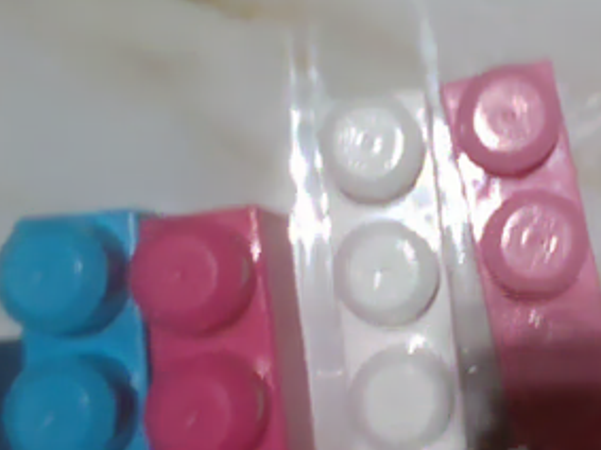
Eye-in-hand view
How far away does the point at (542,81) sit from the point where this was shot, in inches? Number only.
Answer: 9.5
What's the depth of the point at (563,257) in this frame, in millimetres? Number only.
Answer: 236
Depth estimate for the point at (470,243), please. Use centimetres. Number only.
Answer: 27.4
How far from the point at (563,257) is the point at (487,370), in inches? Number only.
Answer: 1.9
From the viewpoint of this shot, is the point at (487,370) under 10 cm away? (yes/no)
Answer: No.
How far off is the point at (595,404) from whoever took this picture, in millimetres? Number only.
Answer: 242
